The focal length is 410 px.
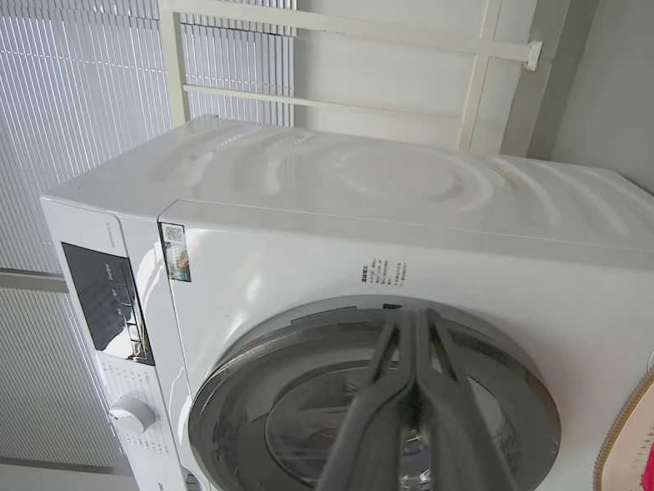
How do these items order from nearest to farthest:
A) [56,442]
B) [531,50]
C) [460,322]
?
[460,322] → [531,50] → [56,442]

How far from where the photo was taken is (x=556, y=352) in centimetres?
46.3

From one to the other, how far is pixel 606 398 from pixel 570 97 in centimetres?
90.8

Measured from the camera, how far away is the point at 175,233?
0.464 meters

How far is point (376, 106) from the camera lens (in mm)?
1404

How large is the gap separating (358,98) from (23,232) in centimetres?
142.5

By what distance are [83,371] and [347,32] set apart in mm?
1870

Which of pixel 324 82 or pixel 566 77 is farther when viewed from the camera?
pixel 324 82

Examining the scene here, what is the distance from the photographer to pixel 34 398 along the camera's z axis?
7.151 feet

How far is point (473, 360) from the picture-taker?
42.6cm

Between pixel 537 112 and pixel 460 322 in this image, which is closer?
pixel 460 322

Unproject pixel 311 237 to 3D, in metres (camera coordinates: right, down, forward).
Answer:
(-0.017, -0.008, 0.446)

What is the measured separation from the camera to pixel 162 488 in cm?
69.4

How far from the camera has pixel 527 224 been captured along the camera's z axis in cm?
50.1

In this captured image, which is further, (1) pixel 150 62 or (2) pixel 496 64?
(1) pixel 150 62

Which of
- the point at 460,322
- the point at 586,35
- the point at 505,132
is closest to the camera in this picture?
the point at 460,322

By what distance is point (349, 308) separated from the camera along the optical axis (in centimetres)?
45.3

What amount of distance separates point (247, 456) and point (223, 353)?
175mm

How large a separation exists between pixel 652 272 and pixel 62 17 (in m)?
1.732

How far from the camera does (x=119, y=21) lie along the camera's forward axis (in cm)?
143.6

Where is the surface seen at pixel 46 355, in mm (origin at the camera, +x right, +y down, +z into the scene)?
(-1288, 516, 2058)

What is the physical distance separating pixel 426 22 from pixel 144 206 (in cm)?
114.8

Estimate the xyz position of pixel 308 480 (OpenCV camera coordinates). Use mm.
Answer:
(-32, 370, 622)
